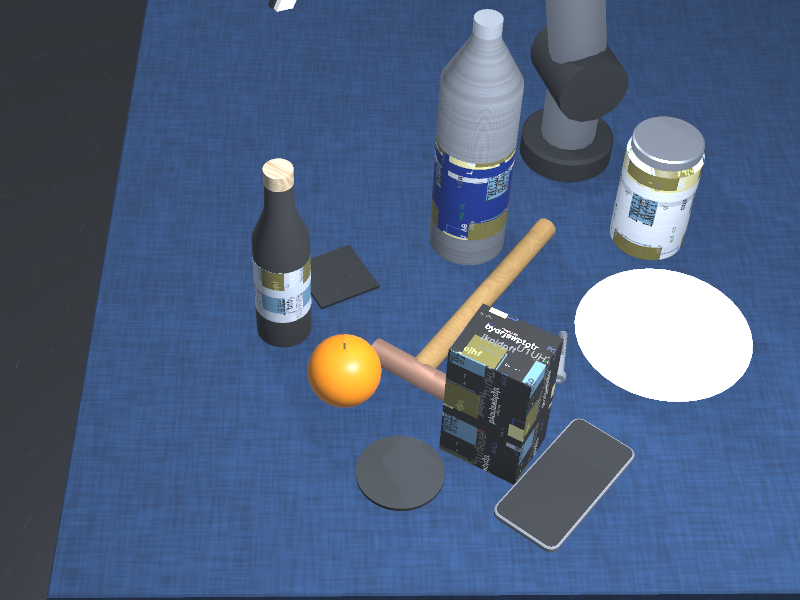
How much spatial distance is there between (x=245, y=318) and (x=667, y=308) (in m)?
0.471

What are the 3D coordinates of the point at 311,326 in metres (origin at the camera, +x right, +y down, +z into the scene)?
(-0.097, 0.029, 1.483)

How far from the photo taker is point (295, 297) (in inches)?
55.63

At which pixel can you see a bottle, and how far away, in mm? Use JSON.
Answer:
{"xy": [281, 262], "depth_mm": 1369}

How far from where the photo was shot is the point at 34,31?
113.16 inches

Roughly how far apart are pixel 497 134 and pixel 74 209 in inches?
51.04

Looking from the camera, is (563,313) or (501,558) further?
(563,313)

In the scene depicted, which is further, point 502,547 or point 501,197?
point 501,197

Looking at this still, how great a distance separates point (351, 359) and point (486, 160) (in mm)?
264

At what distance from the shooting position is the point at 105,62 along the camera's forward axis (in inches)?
110.67

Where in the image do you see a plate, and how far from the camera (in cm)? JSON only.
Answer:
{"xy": [663, 335], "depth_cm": 149.2}

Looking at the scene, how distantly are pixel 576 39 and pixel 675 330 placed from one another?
0.345m

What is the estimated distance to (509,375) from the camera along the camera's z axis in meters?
1.247

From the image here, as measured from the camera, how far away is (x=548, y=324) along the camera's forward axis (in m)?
1.502

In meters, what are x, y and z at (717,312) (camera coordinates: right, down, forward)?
(0.352, 0.014, 1.503)

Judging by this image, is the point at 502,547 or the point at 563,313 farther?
the point at 563,313

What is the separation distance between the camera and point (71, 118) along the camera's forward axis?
2.685 m

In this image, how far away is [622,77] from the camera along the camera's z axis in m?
1.568

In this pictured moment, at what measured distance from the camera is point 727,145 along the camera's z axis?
5.651 feet
